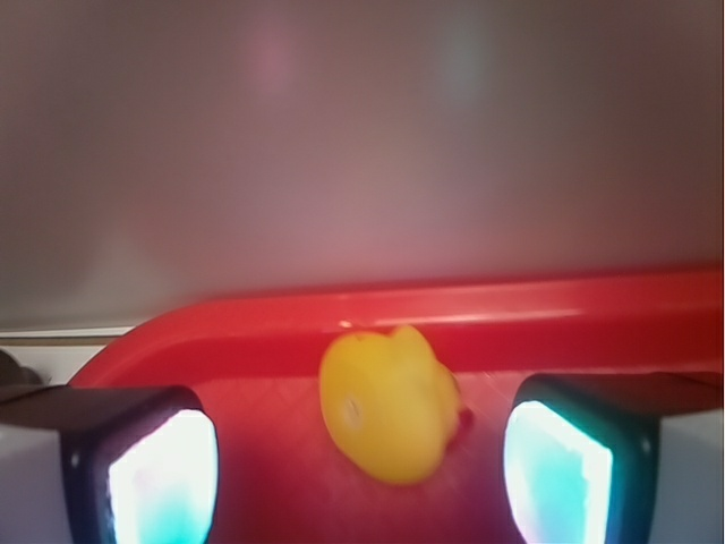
How far does the duck at (389, 402) lie from the point of view of this shot? (in centimetres)
7.7
quick check: the surface at (721, 345) or the surface at (66, 309) closer to cam?
surface at (721, 345)
Where along the depth axis is the surface at (252, 326), counting from the camera? (in centimetres)
10.2
Let me know the depth of the surface at (471, 298). (in centimetres)
9.4
At what distance from the camera does the surface at (339, 328) appear? (in centimetres)
9.7
For this image, determine the depth of the surface at (304, 430). (in centimetres)
9.8
What's the camera's distance to the surface at (293, 465)? (in centimetres)
9.4
